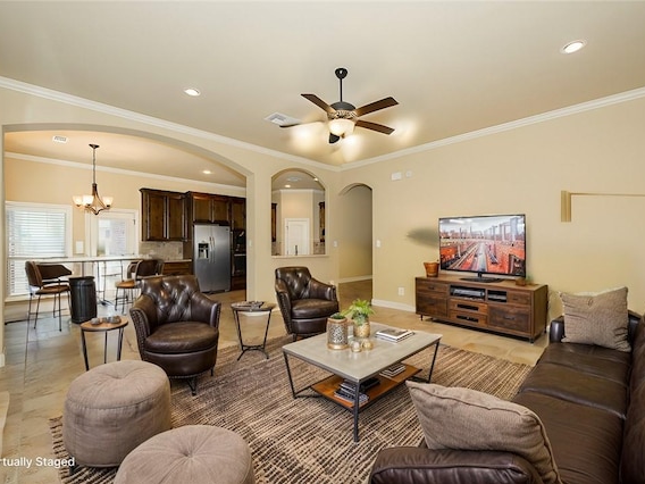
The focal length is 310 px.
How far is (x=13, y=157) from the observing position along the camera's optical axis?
19.1ft

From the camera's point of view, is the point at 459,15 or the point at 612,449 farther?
the point at 459,15

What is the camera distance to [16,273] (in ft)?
19.4

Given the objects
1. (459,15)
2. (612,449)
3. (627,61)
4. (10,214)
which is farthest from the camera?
(10,214)

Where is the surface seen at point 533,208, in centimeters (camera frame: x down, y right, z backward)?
(-45, 284, -407)

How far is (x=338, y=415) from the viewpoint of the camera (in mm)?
2244

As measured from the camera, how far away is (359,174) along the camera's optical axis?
6267 millimetres

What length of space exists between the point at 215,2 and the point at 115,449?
2.79m

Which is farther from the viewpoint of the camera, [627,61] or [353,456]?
[627,61]

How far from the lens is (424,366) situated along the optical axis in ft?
9.85

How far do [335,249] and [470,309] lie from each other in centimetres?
303

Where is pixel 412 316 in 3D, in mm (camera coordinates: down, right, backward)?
(1232, 1505, -5075)

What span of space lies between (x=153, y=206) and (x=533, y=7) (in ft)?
24.5

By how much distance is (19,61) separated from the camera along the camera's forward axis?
9.51ft

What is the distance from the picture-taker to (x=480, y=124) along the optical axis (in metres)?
4.24

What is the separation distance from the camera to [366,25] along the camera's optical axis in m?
2.32

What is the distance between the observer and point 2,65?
9.73 ft

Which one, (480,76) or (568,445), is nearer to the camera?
(568,445)

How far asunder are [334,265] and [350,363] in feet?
14.7

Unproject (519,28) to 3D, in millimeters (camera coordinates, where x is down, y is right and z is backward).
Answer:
(-1634, 1518, -2329)

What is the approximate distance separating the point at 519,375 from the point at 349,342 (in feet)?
5.60

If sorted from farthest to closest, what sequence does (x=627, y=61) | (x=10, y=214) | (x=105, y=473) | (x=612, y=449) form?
(x=10, y=214)
(x=627, y=61)
(x=105, y=473)
(x=612, y=449)

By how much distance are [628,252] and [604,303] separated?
170cm
